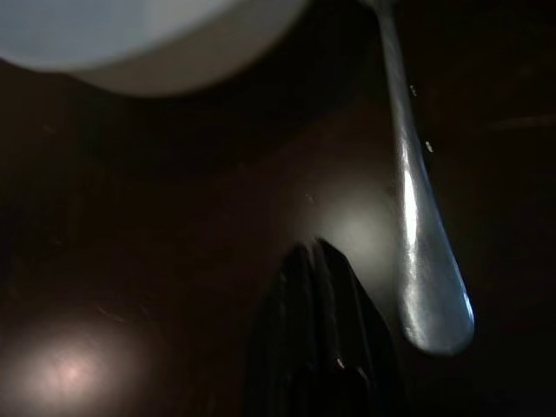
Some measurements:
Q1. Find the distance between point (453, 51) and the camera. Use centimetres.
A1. 12.2 cm

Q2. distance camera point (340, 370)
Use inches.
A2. 2.5 in

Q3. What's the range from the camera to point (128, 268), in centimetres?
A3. 13.5 cm

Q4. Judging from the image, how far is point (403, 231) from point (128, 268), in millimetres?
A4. 103 mm

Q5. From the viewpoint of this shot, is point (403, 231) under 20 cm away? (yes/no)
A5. yes

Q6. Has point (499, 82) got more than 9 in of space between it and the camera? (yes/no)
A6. no

